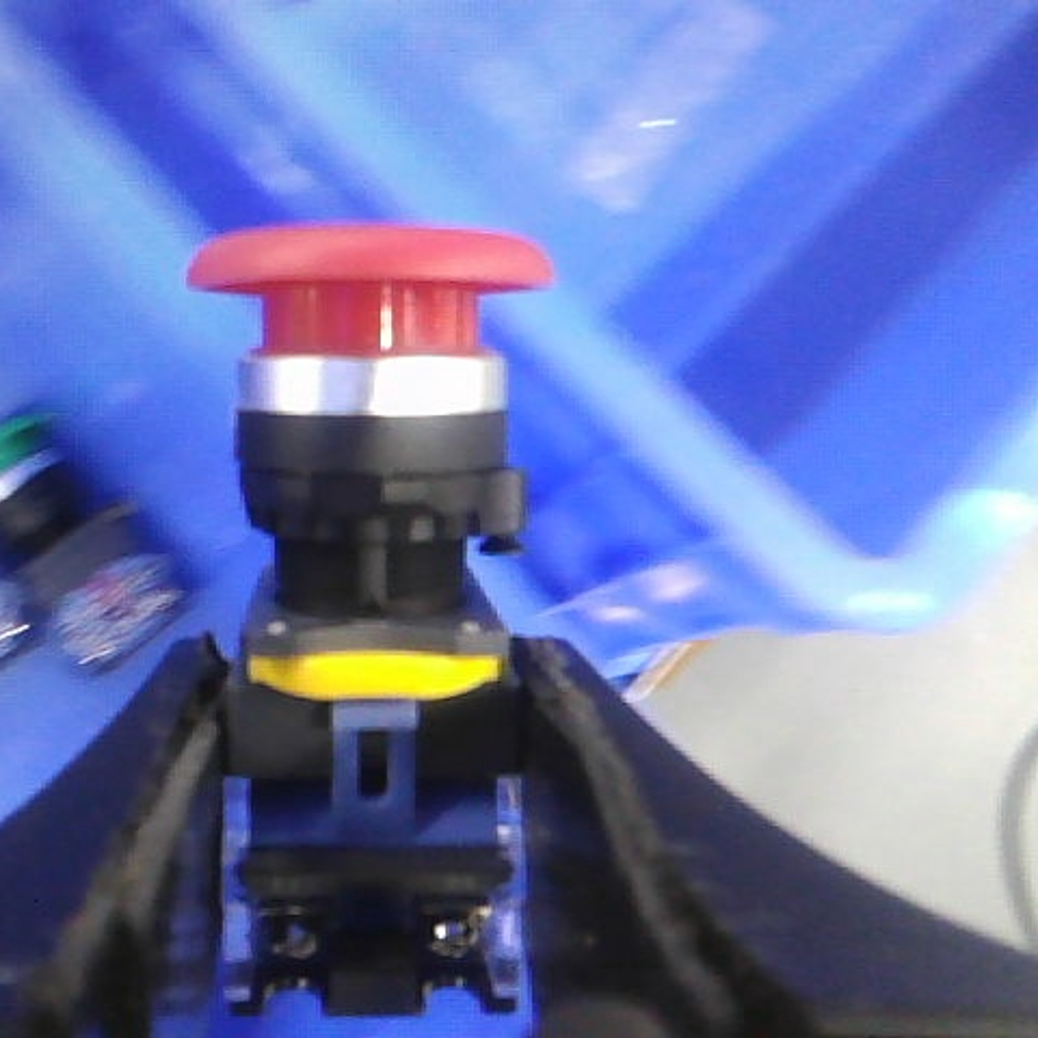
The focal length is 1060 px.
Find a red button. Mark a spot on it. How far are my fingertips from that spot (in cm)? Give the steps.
Where the fingertips would meet: pixel (360, 778), depth ≈ 11.6 cm
Red button: pixel (351, 290), depth ≈ 9.8 cm
Forward = object depth − fingertip depth = 9.8 − 11.6 = -1.8 cm
Right of the fingertips ≈ -0.1 cm
Down from the fingertips ≈ -5.0 cm
Distance = √(forward² + right² + down²) = √((-1.8)² + (-0.1)² + (-5.0)²) = 5.3 cm
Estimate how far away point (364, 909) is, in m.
0.102
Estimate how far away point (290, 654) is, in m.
0.097
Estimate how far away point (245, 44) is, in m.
0.217
